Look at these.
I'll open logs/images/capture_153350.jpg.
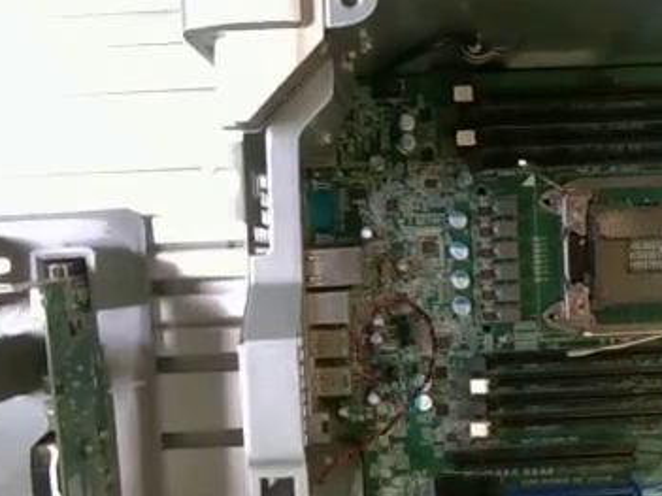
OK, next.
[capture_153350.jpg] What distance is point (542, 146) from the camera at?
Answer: 35.2 centimetres
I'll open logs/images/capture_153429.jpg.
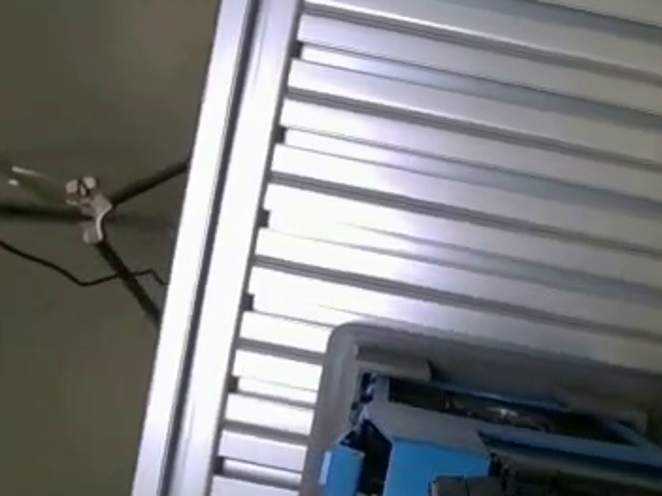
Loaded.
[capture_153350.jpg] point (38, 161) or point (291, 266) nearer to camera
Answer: point (291, 266)
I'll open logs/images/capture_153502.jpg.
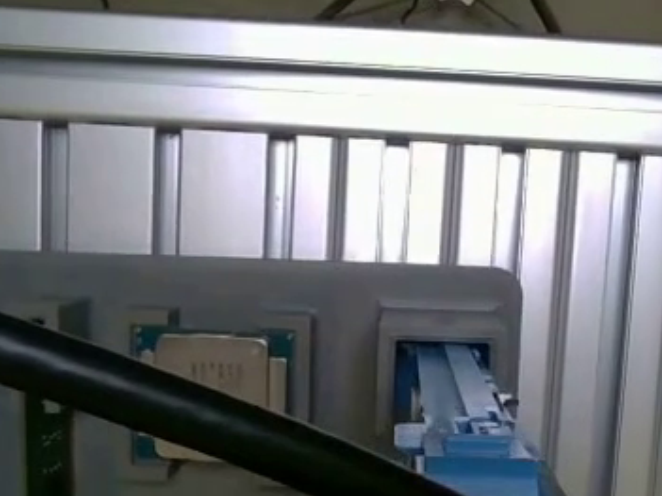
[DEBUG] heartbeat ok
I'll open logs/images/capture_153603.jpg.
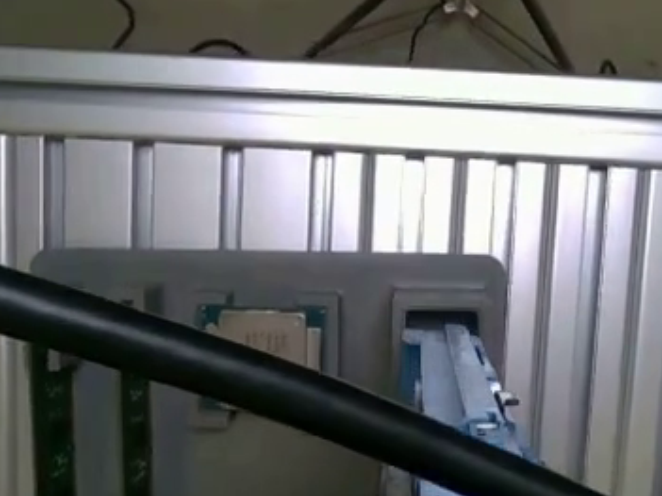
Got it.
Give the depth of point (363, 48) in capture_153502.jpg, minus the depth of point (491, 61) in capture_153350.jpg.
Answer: -8.6 centimetres
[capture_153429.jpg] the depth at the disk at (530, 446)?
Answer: 22.0 centimetres
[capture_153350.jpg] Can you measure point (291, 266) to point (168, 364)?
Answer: 18.5 centimetres
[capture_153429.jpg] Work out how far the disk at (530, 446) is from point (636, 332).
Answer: 14.7 centimetres
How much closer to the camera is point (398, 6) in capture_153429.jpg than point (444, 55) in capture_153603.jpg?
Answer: 75.9 centimetres
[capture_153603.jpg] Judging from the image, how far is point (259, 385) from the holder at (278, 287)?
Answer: 24.2 centimetres
